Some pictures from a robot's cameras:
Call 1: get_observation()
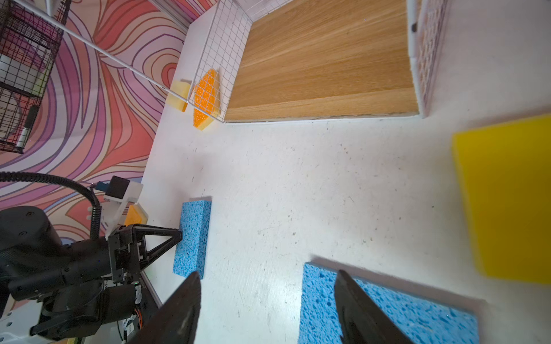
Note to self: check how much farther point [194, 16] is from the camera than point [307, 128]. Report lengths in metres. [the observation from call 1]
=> around 0.434 m
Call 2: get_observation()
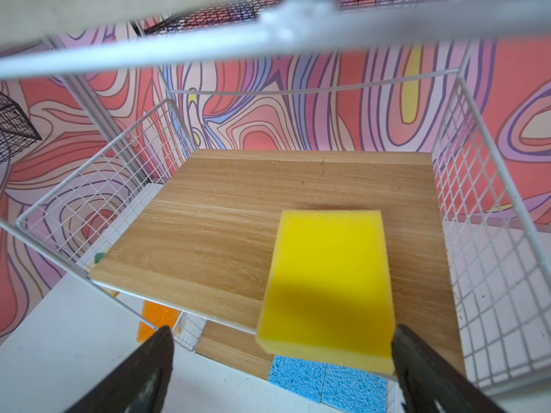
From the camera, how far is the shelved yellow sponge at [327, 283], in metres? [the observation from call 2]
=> around 0.134 m
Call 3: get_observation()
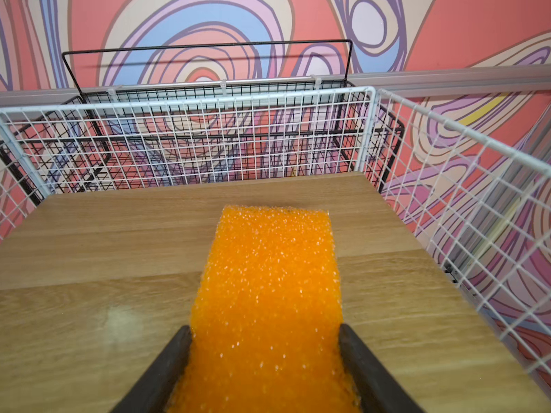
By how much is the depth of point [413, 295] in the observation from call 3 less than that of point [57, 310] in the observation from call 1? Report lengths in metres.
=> 0.192 m
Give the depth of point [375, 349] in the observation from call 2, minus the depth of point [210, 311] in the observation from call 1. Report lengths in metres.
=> -0.179 m
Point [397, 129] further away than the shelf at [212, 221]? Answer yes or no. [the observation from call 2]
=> yes
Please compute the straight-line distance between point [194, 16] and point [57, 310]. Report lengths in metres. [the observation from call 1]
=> around 0.823 m
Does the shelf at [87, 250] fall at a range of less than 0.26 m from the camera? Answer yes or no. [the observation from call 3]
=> yes
